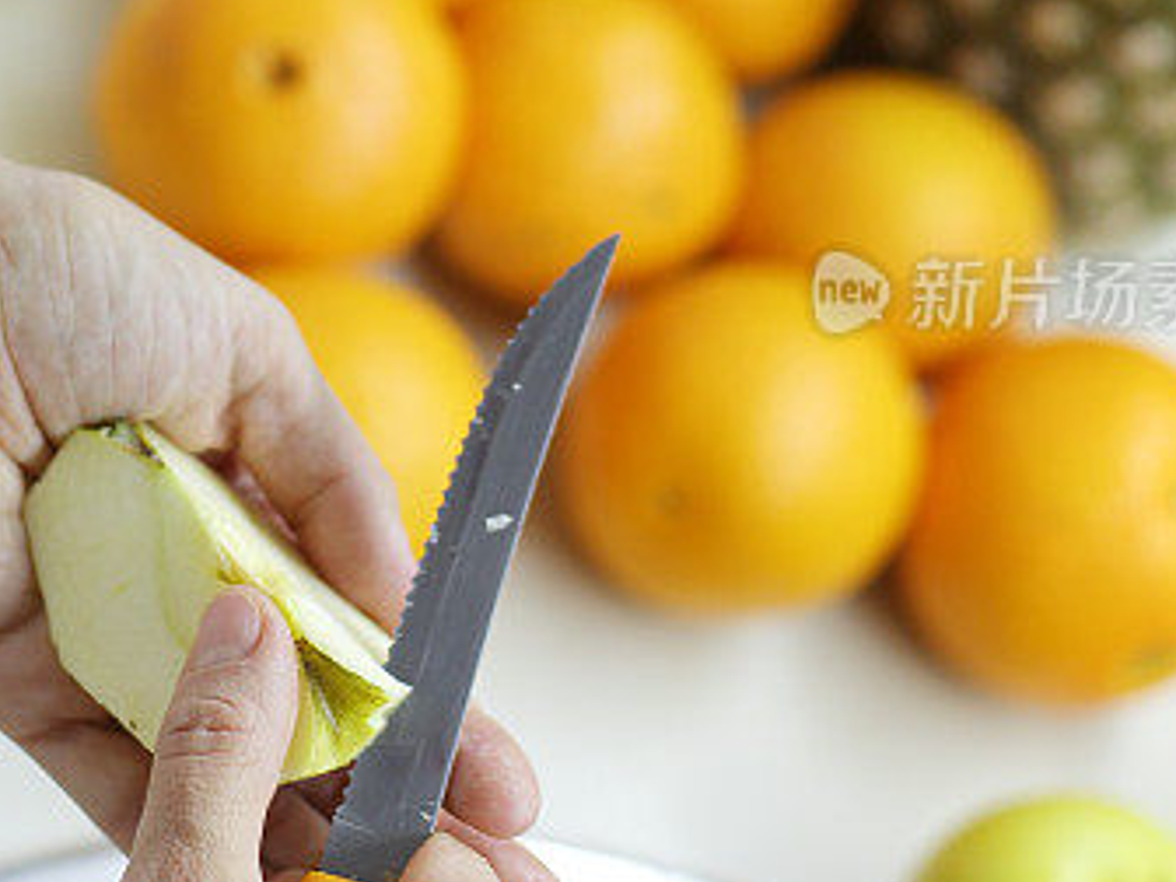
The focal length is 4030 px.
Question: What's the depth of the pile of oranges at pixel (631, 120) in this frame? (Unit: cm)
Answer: 79.4

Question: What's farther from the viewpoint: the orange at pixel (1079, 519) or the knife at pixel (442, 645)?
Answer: orange

